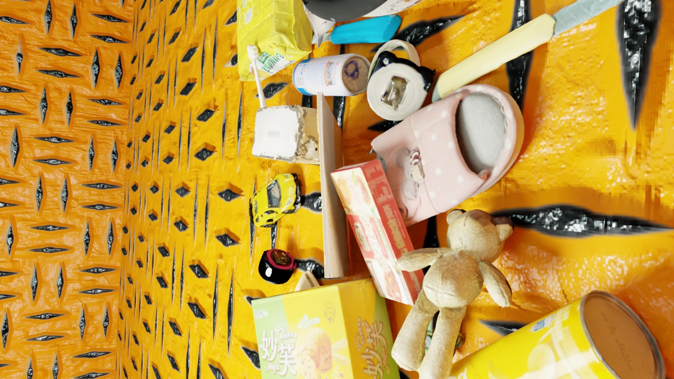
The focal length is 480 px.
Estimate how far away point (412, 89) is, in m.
0.51
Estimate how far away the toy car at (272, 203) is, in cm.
81.4
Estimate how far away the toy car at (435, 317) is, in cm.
47.1
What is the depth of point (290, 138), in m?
0.73
